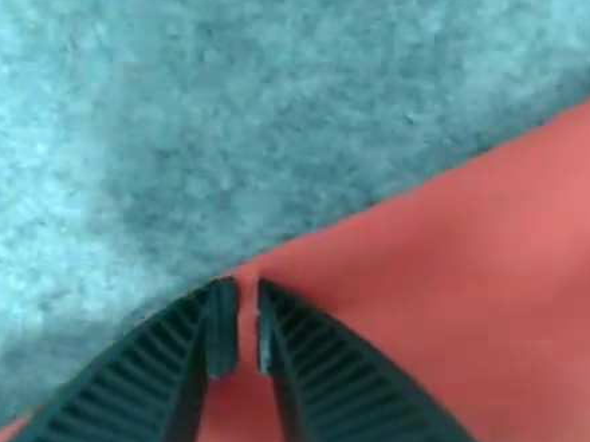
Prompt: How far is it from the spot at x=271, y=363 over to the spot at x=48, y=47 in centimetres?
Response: 7.2 cm

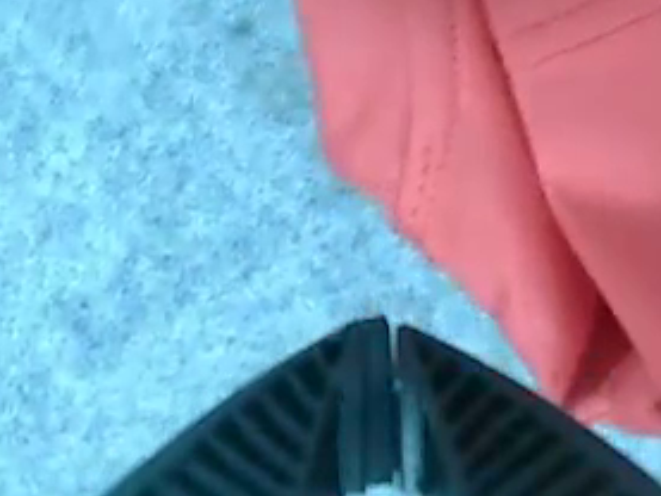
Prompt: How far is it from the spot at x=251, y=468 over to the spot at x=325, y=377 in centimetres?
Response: 1.8 cm

